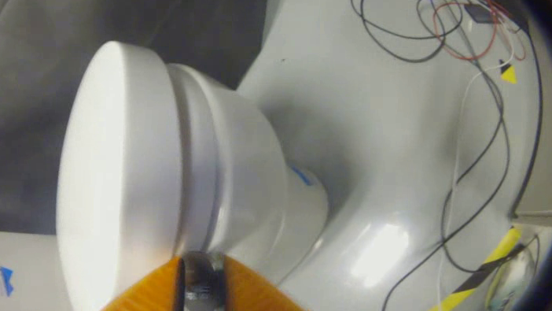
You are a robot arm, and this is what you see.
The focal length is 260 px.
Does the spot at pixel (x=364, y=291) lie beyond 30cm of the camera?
yep

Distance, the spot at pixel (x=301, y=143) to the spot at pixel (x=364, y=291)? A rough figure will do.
~39cm

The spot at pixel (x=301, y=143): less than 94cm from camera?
yep

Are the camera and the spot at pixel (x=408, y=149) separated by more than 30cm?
yep

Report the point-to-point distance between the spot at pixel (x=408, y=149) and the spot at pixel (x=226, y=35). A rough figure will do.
~58cm

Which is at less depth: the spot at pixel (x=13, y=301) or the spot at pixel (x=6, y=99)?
the spot at pixel (x=13, y=301)

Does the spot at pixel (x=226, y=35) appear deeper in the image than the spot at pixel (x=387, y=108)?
yep

